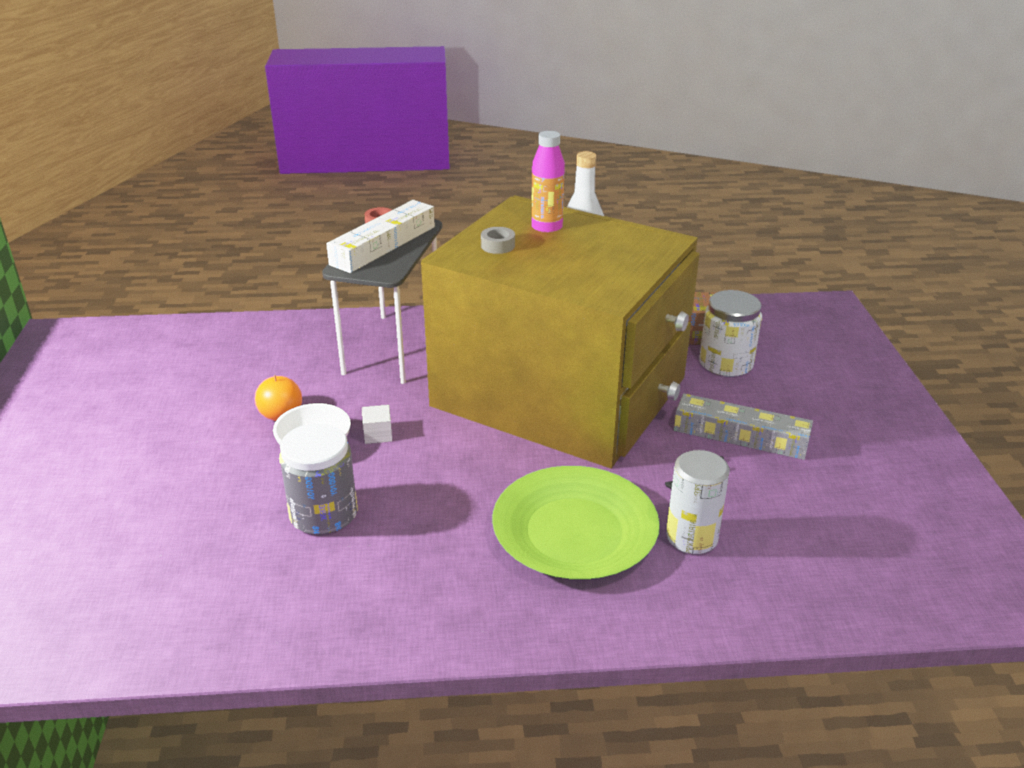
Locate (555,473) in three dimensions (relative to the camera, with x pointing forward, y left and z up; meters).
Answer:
(1.337, -0.060, -0.123)

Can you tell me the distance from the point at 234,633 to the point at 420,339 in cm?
66.9

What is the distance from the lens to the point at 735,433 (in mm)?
1413

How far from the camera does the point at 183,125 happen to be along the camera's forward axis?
15.277ft

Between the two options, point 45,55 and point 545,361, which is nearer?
point 545,361

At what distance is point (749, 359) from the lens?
1557 millimetres

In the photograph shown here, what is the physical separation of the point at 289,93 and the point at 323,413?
3167 millimetres

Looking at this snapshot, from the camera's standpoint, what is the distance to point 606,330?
49.63 inches

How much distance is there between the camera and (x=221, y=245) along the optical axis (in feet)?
12.603

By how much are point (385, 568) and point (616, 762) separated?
3.168 feet

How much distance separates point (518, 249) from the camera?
4.582 ft

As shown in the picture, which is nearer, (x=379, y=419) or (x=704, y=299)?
(x=379, y=419)

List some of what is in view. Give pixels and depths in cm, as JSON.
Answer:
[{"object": "plate", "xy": [575, 522], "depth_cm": 127.9}, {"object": "block", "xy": [377, 424], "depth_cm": 140.6}]

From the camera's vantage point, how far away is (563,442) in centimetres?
139.8

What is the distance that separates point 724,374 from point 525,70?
3.548 m

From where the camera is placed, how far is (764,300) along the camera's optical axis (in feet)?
5.835

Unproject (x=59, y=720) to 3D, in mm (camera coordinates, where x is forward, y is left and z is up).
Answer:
(1777, 826, -614)

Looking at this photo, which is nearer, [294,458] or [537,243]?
[294,458]
